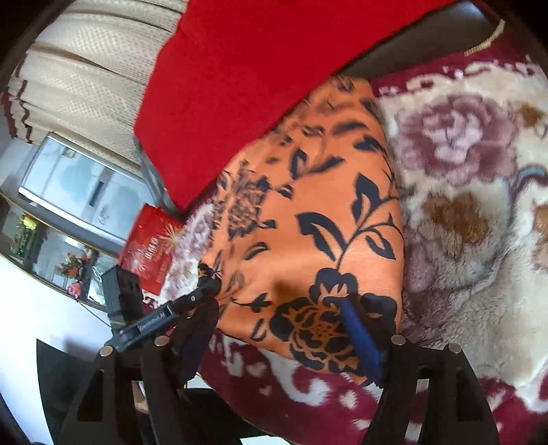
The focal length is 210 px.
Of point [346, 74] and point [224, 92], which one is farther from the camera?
point [224, 92]
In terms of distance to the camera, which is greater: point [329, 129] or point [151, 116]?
point [151, 116]
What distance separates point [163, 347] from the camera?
~2.6 in
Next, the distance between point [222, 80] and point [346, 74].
~11.9 in
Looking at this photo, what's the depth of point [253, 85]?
~14.6 in
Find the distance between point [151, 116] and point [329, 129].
~32.0 in
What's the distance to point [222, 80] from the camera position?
~15.5 in
